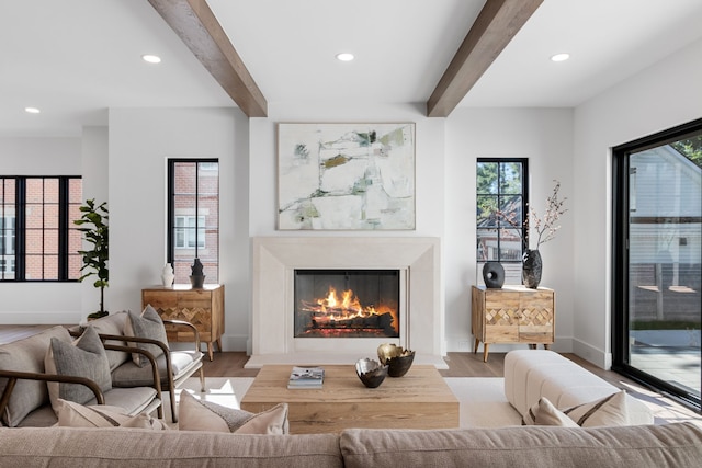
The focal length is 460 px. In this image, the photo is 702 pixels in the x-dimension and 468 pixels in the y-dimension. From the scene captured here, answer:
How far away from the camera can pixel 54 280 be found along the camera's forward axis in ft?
21.2

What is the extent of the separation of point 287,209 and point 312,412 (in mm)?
2532

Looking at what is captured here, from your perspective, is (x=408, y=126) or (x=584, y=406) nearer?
(x=584, y=406)

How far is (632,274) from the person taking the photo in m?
4.10

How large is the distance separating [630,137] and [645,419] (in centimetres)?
276

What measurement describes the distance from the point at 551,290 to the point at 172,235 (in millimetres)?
3997

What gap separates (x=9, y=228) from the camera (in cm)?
654

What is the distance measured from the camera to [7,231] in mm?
6535

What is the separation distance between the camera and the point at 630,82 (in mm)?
3934

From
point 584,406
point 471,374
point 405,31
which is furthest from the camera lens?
point 471,374

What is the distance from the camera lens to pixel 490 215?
4.98m

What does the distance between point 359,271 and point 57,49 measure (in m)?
3.16

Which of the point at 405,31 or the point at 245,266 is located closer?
the point at 405,31

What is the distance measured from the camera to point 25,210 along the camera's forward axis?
21.4 ft

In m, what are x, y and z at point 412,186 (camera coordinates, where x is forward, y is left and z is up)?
(4.67, -0.63, 0.48)

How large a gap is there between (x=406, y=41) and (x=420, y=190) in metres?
1.80

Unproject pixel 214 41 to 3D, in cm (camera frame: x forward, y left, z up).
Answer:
(279, 84, 118)

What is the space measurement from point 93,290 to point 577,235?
227 inches

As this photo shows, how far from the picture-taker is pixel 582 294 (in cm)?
473

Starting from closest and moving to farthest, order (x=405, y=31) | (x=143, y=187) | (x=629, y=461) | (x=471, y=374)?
(x=629, y=461) < (x=405, y=31) < (x=471, y=374) < (x=143, y=187)

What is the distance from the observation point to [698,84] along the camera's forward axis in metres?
3.14

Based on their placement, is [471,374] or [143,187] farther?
[143,187]

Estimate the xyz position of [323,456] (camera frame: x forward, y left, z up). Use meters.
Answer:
(1.02, 0.06, -0.50)
